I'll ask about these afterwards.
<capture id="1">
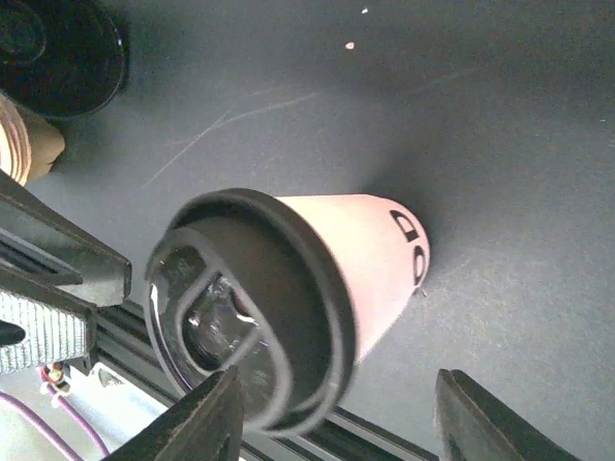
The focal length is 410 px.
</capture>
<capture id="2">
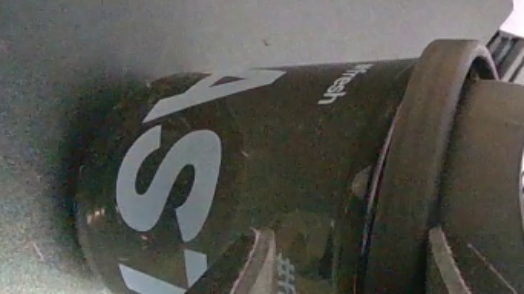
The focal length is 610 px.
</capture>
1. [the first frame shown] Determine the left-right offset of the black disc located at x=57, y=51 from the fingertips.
Left: 22.9 cm
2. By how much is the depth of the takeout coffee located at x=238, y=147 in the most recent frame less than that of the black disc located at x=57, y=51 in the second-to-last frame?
20.6 cm
